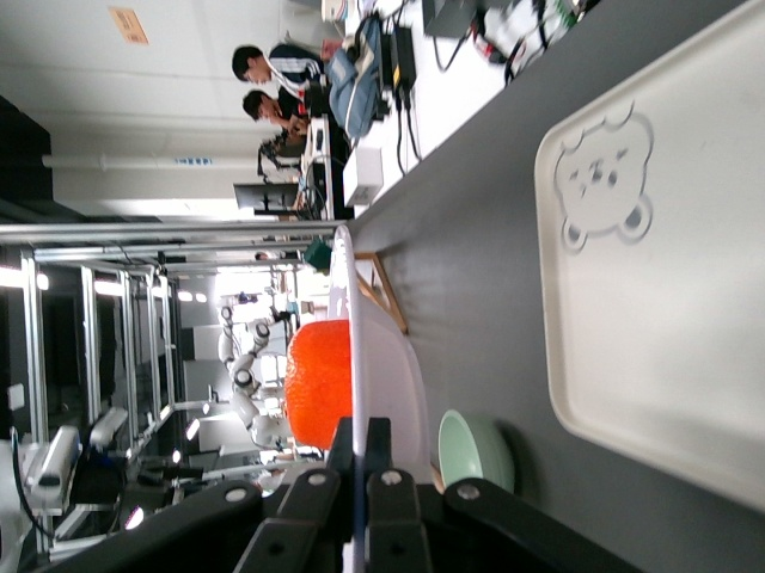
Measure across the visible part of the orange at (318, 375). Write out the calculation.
Actual span ≈ 5.7 cm
Opposite edges: (318, 321), (318, 448)
Apparent span = 448 − 321 = 127 px
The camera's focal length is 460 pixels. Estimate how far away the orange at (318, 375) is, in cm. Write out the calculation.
Distance from the camera = focal length × actual span / apparent span = 460 × 5.7 / 127 = 20.6 cm
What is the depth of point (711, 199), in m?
0.27
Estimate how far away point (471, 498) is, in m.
0.11
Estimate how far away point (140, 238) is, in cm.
130.2
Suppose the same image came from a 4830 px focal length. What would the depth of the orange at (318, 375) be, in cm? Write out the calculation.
Distance from the camera = focal length × actual span / apparent span = 4830 × 5.7 / 127 = 216.8 cm
